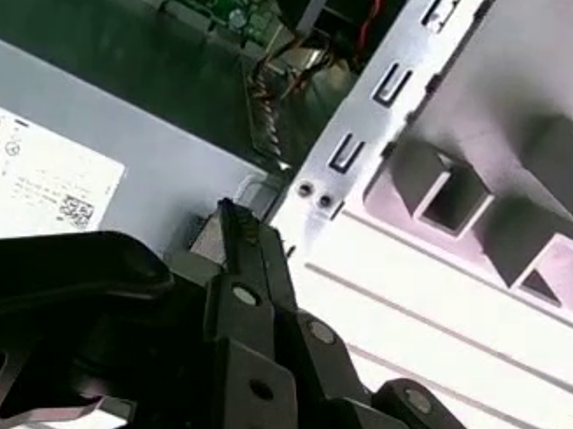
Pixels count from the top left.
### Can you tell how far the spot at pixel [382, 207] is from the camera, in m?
0.399m

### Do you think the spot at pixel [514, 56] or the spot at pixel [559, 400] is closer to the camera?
the spot at pixel [514, 56]

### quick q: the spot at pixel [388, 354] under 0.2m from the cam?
no

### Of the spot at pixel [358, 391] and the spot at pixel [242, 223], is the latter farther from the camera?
yes

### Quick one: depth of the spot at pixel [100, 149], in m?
0.209m

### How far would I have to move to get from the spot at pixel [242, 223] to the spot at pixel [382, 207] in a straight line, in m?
0.253m

